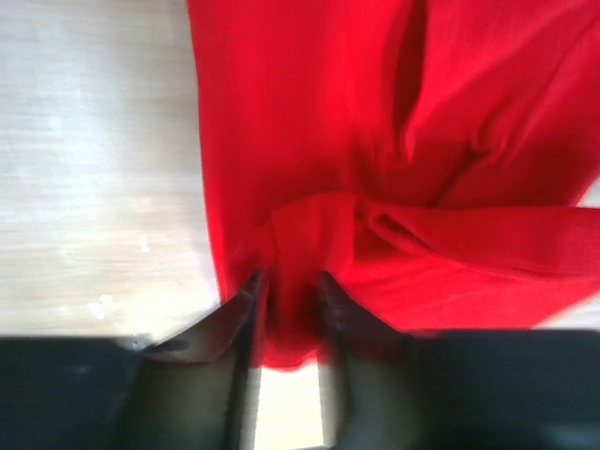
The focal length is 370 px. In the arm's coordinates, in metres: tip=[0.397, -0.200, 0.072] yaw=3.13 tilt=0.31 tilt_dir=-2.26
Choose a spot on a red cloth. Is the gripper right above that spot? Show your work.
Red cloth: at (403, 147)
Where the gripper would land: (291, 267)
Offset right in the image ≈ 0.067 m
Offset up in the image ≈ 0.026 m
Image right, in the arm's axes = (cos(yaw), sin(yaw)) = (cos(3.13), sin(3.13)) = (-1.000, 0.012)
Image up, in the arm's axes = (-sin(yaw), cos(yaw)) = (-0.012, -1.000)
Move = offset right × image right + offset up × image up = 0.067 × (-1.000, 0.012) + 0.026 × (-0.012, -1.000) = (-0.067, -0.025) m
Target = tip + move = (0.397, -0.200) + (-0.067, -0.025) = (0.330, -0.225) m
Distance to move = √((-0.067)² + (-0.025)²) = 0.072 m
Lined up (within 0.02 m)? 0.072 ≥ 0.02, so no
